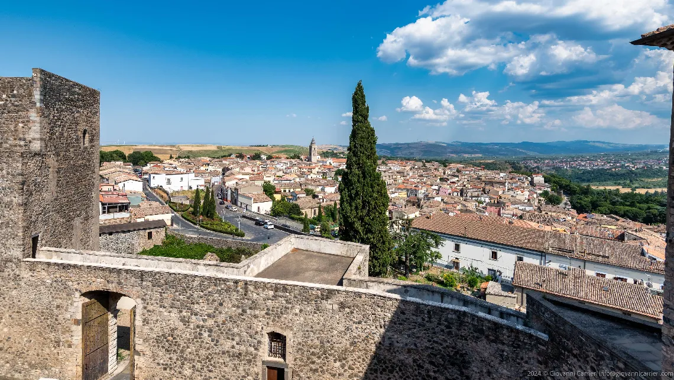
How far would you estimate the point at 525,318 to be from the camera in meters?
8.74

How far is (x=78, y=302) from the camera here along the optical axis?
10844 millimetres

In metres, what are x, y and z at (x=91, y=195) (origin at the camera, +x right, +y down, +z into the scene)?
(-8.59, 0.18, 14.13)

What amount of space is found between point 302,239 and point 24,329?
30.0ft

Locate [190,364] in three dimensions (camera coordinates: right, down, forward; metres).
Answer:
(-3.81, 4.55, 10.53)

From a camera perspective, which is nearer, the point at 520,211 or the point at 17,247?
the point at 17,247

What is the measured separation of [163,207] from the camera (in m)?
36.5

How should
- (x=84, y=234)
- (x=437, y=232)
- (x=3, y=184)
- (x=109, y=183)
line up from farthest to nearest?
1. (x=109, y=183)
2. (x=437, y=232)
3. (x=84, y=234)
4. (x=3, y=184)

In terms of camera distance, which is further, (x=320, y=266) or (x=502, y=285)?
(x=502, y=285)

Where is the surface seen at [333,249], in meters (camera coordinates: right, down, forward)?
(-0.13, 2.34, 15.91)

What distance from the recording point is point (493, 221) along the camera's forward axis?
3841cm

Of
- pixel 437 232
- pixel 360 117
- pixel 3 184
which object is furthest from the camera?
pixel 437 232

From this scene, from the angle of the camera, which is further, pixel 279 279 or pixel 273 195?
pixel 273 195

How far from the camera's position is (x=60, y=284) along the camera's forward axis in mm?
10875

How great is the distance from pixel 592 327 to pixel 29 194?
554 inches

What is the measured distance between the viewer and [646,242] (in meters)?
35.6

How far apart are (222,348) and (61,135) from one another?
7.92 metres

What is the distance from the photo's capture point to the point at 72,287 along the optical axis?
10828 mm

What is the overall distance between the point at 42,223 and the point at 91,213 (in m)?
2.69

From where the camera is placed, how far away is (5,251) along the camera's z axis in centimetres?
1098

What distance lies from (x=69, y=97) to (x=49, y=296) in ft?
19.3

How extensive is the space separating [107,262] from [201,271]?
3.26 meters

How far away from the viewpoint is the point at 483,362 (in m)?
8.51
